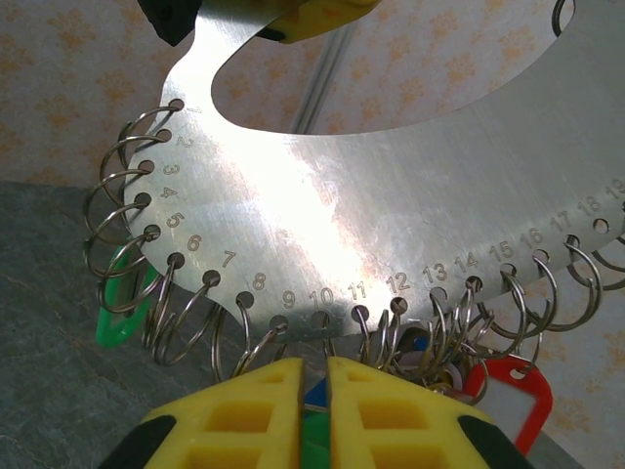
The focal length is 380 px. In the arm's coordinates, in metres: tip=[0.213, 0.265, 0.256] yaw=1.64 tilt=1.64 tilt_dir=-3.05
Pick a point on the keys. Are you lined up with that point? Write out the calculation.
Keys: at (439, 364)
Where the gripper would land, going straight down: (317, 375)
Error right in the picture ≈ 0.027 m
Error up in the picture ≈ 0.000 m
Picture right, in the arm's axes = (cos(yaw), sin(yaw)) = (cos(1.64), sin(1.64)) = (-0.069, 0.998)
Picture up, in the arm's axes = (-sin(yaw), cos(yaw)) = (-0.998, -0.069)
Move = error right × picture right + error up × picture up = 0.027 × (-0.069, 0.998) + 0.000 × (-0.998, -0.069) = (-0.002, 0.027) m
Target = tip + move = (0.213, 0.265) + (-0.002, 0.027) = (0.211, 0.292) m
Length of the move = √((-0.002)² + 0.027²) = 0.027 m
Lined up (within 0.02 m)? 0.027 ≥ 0.02, so no
